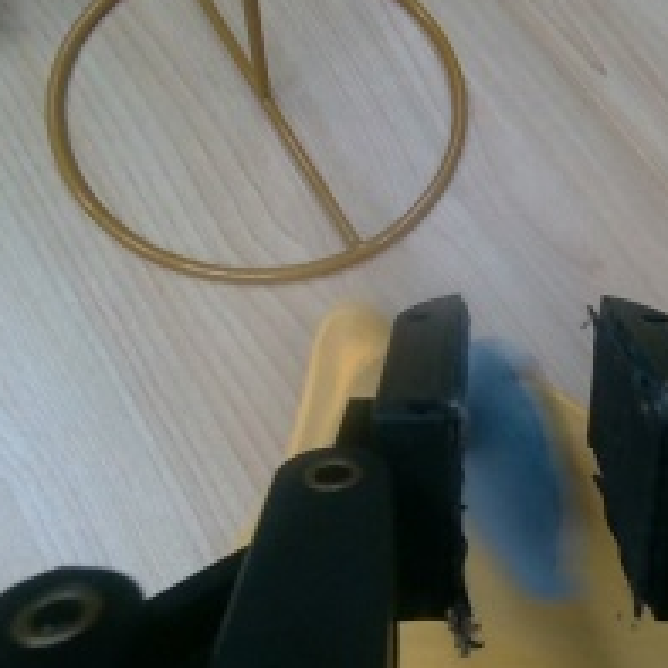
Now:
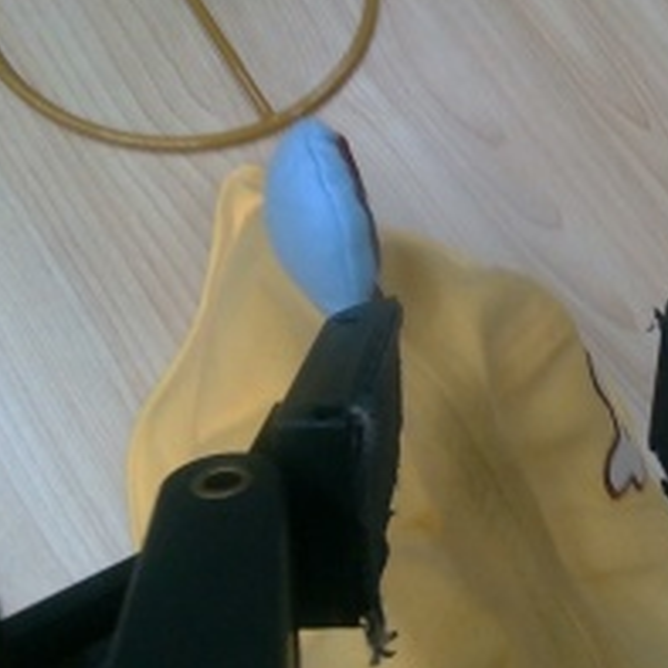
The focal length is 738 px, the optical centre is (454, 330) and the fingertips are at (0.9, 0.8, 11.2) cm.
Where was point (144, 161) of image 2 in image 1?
[226, 293]
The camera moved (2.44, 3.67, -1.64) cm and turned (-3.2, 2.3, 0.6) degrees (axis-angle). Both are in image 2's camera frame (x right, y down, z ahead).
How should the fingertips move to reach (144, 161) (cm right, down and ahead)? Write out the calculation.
Match in image 1: (226, 293)
Lens distortion: small
With the camera's turn undone = (226, 293) rotated by (3.2, -2.3, -0.6) degrees = (191, 253)
Parallax in y = 253 - 161 = 92 px
Pixels from centre = 253 - 330 = -77 px
Depth = (focal length * move down - pixels from centre * move ahead) / parallax = (738 * 3.67 - (-77) * (-1.64)) / 92 = (2708.46 - 126.28) / 92 = 2582.18 / 92 = 28.1 cm
Right of the camera ≈ -11.9 cm
Down from the camera ≈ -6.5 cm
Offset = (right, down, depth) - fingertips = (-11.9, -6.5, 28.1) - (0.9, 0.8, 11.2) = (-12.8, -7.3, 16.9) cm
Between the fingers? no
